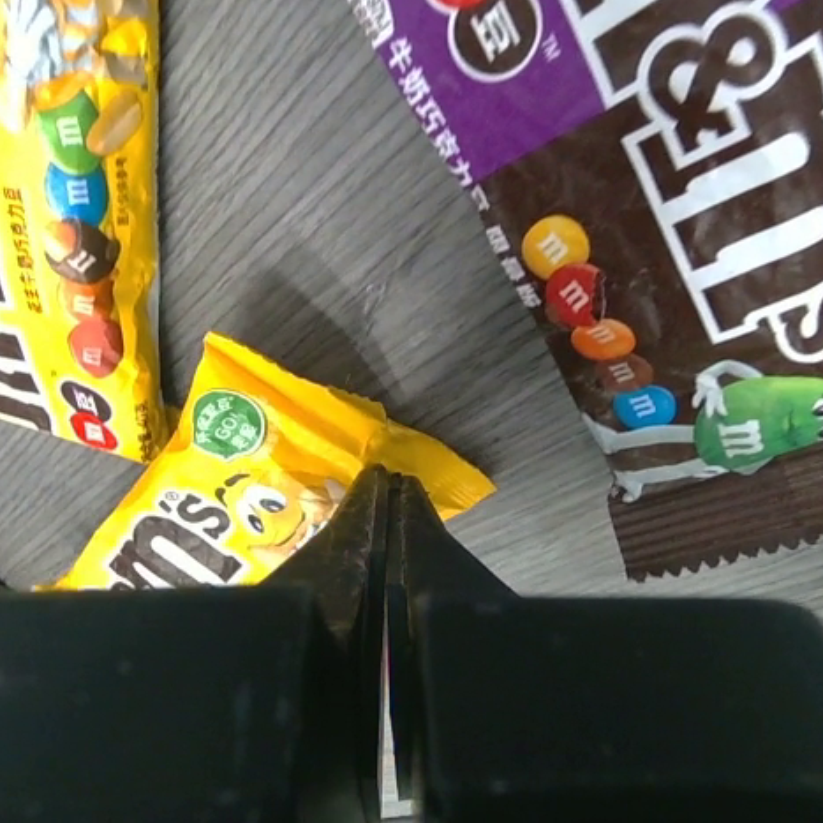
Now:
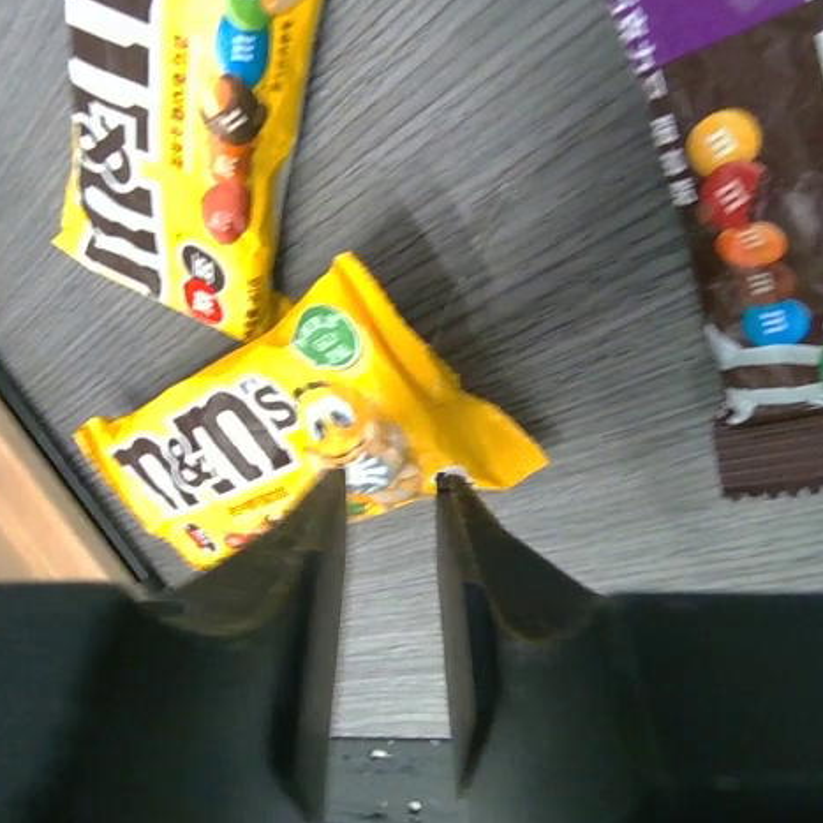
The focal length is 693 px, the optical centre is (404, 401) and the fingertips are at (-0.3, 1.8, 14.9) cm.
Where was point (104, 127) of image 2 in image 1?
out of view
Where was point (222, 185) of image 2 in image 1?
[86, 323]
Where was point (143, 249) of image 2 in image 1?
[22, 389]
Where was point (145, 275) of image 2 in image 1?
[31, 413]
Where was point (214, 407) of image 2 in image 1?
[143, 537]
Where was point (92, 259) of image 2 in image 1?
out of view
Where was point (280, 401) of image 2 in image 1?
[206, 508]
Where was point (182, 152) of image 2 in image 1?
[37, 297]
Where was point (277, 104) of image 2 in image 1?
[127, 237]
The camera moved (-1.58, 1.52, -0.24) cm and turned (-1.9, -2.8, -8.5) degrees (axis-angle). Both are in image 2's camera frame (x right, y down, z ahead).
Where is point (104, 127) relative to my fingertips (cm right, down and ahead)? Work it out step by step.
In image 1: out of view, so can't triangulate
Estimated depth ≈ 13.8 cm
Right of the camera = (x - centre x) * depth / focal length = (104 - 404) * 13.8 / 693 = -6.0 cm
Down from the camera = (y - centre y) * depth / focal length = (127 - 401) * 13.8 / 693 = -5.5 cm
Offset = (right, down, depth) - fingertips = (-6.0, -5.5, 13.8) - (-0.3, 1.8, 14.9) = (-5.7, -7.3, -1.1) cm
If I closed now, would that point be between the fingertips? no
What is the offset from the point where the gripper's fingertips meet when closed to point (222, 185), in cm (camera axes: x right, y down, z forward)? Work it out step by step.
In image 1: (86, 323)
Lens distortion: small
Without the rotation = (86, 323) rotated by (1.9, 2.8, 8.5) degrees = (141, 258)
Disparity in x = 141 - 222 = -81 px
Pixels from centre = 141 - 404 = -263 px
Depth = (focal length * move right - pixels from centre * move ahead) / disparity = (693 * (-1.58) - (-263) * (-0.24)) / (-81) = (-1094.94 - 63.12) / (-81) = -1158.06 / (-81) = 14.3 cm
Right of the camera = (x - centre x) * depth / focal length = (222 - 404) * 14.3 / 693 = -3.8 cm
Down from the camera = (y - centre y) * depth / focal length = (185 - 401) * 14.3 / 693 = -4.5 cm
Offset = (right, down, depth) - fingertips = (-3.8, -4.5, 14.3) - (-0.3, 1.8, 14.9) = (-3.5, -6.3, -0.6) cm
If I closed now, would that point be between the fingertips? no
